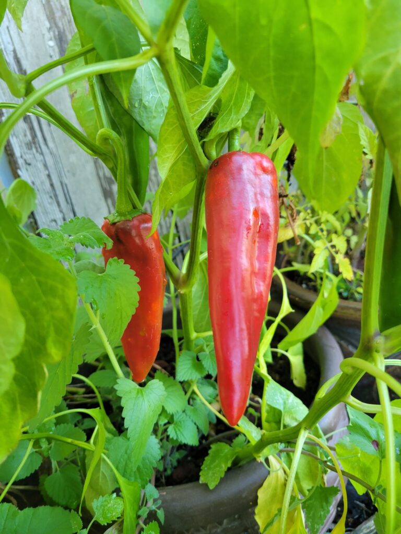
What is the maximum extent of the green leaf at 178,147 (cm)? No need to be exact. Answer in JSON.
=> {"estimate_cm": 10}
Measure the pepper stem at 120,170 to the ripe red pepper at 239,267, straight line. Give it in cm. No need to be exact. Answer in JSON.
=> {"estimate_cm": 10}
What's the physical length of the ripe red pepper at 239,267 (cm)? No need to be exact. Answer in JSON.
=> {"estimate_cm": 14}
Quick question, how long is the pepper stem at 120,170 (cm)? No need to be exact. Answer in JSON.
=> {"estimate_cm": 5}
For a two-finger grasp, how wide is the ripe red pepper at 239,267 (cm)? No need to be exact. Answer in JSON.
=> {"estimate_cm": 3}
